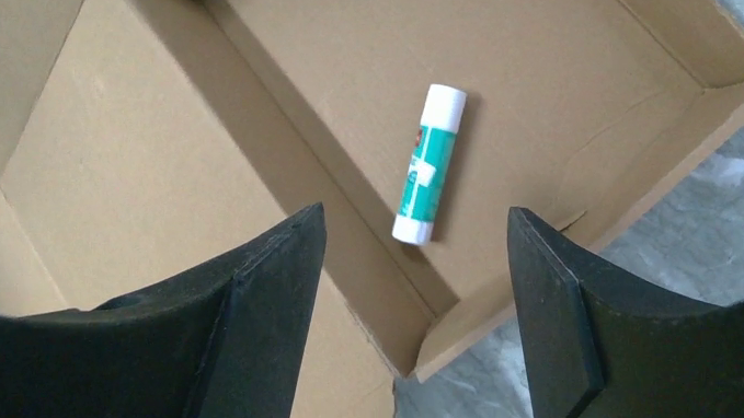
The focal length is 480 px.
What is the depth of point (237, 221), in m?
0.225
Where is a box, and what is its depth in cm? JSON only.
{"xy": [175, 116], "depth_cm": 23.4}
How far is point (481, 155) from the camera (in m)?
0.250
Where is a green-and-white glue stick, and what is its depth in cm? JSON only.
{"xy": [444, 106], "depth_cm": 23.8}
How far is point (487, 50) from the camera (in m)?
0.252
